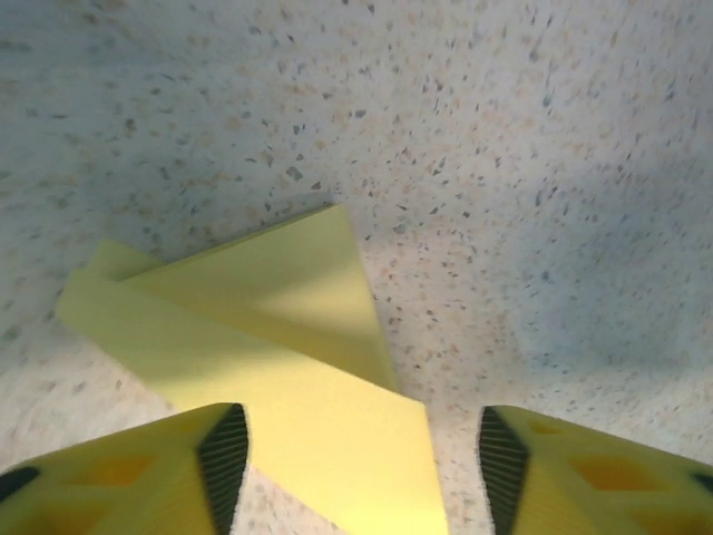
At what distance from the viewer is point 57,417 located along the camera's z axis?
11.4 centimetres

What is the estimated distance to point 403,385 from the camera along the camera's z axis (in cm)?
15.7

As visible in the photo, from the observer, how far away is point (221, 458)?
0.08 meters

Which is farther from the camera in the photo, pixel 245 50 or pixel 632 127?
pixel 632 127

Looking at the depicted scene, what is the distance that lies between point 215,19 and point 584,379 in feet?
0.66

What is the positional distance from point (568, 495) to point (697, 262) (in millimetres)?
220

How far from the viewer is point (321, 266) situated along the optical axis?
0.14 meters

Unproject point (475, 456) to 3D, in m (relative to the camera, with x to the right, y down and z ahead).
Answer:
(0.049, 0.078, 0.177)

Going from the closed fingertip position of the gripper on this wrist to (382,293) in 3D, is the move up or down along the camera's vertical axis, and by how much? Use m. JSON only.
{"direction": "up", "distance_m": 0.025}

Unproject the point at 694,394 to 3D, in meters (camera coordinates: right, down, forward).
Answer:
(0.187, 0.070, 0.237)

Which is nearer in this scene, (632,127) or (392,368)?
(392,368)

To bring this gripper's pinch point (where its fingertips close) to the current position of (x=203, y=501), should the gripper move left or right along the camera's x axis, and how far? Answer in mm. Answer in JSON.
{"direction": "left", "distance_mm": 28}

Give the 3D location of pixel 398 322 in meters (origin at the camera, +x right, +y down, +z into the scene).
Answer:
(0.015, 0.019, 0.152)

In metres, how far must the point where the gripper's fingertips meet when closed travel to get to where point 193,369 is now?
0.05

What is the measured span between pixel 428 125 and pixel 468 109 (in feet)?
0.06

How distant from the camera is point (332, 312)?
5.47 inches

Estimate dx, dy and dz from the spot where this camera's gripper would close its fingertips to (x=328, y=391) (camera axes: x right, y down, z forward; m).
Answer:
(-0.010, 0.004, 0.039)

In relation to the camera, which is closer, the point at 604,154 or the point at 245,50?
the point at 245,50

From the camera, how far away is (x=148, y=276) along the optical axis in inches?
4.52

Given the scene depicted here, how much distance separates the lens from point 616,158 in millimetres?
184

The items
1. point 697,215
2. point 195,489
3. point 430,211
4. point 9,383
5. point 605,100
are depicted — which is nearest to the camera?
point 195,489

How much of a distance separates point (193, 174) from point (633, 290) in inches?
7.76

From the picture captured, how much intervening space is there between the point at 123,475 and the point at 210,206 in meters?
0.07

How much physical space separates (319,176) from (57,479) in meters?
0.10

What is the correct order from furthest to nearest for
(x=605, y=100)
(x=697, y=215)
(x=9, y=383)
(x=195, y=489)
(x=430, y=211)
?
1. (x=697, y=215)
2. (x=605, y=100)
3. (x=430, y=211)
4. (x=9, y=383)
5. (x=195, y=489)

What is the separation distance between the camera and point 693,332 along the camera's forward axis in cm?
22.8

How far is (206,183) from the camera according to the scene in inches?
4.72
